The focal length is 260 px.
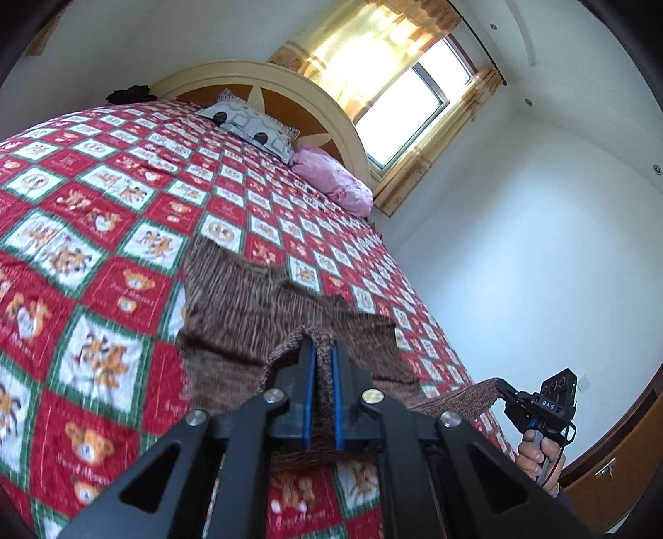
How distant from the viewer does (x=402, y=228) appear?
2285mm

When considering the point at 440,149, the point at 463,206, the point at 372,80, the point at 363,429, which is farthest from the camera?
the point at 463,206

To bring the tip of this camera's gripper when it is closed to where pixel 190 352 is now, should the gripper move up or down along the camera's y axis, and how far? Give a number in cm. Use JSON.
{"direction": "down", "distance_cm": 3.3}

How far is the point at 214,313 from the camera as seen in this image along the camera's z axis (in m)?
0.257

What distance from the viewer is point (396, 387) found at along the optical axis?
401mm

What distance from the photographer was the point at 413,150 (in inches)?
66.79

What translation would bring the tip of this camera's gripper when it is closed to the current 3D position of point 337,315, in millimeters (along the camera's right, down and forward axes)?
(24, 24, 325)

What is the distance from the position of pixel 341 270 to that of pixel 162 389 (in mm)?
553

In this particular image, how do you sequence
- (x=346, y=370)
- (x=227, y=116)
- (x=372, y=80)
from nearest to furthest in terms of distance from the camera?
(x=346, y=370)
(x=227, y=116)
(x=372, y=80)

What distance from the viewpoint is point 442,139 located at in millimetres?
1674

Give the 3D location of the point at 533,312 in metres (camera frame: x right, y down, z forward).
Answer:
(1.371, 0.197, 1.229)

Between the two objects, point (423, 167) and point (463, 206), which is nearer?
point (423, 167)

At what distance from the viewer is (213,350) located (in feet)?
0.768

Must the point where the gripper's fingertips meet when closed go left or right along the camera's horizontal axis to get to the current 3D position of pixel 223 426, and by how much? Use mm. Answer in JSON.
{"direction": "left", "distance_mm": 32}

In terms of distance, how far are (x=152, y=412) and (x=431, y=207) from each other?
2507 mm

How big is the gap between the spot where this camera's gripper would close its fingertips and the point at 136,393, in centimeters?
16.6

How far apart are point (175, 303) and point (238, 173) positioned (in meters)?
0.593

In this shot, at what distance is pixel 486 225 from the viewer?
1.740m

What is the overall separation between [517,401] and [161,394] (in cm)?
45.2

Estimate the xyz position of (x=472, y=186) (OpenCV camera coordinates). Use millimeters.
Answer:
(1385, -893, 1946)

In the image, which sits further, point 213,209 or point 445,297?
point 445,297

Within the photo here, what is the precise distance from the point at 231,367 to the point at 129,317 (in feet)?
0.389

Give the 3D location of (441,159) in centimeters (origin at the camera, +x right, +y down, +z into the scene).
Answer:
(105.4, -110.4, 189.3)

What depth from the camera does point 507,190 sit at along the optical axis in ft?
5.383

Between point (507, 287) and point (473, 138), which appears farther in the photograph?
point (473, 138)

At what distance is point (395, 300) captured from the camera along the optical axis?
2.602 feet

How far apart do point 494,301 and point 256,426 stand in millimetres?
1903
